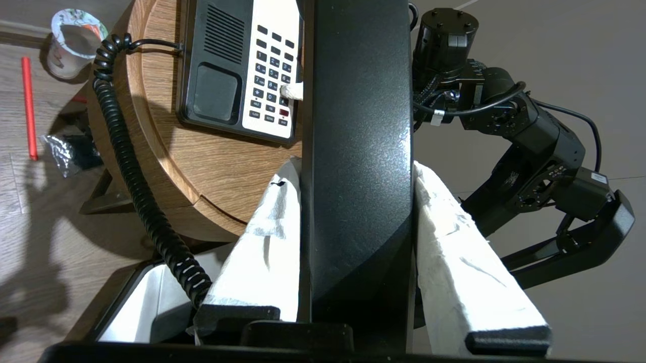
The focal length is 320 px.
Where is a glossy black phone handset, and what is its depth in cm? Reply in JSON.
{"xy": [358, 125], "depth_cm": 9.5}
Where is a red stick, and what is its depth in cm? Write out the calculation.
Position in the image: (29, 106)
Edge pixels: (25, 56), (33, 160)
Apparent size = sqrt((33 - 25)^2 + (160 - 56)^2) = 104 px
Actual size ≈ 23.7 cm
Distance from the camera = focal length * actual size / apparent size = 320 * 23.7 / 104 = 72.9 cm
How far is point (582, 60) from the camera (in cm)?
75.0
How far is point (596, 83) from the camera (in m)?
0.73
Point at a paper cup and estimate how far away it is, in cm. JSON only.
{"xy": [76, 40], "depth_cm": 66.5}
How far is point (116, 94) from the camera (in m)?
0.33
